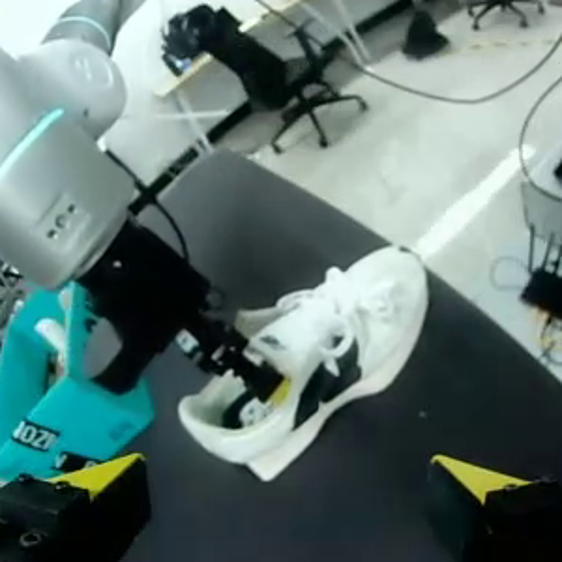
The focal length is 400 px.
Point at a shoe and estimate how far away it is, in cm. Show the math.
Pixel: (340, 340)
Edges: (199, 443), (423, 264)
Size in pixels = √((423 − 199)² + (443 − 264)²) = 287 px
Physical size ≈ 28.3 cm
Distance from the camera = focal length × physical size / size in pixels = 400 × 28.3 / 287 = 39.4 cm
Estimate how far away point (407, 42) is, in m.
2.234
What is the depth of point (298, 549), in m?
0.337
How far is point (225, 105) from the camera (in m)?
2.971
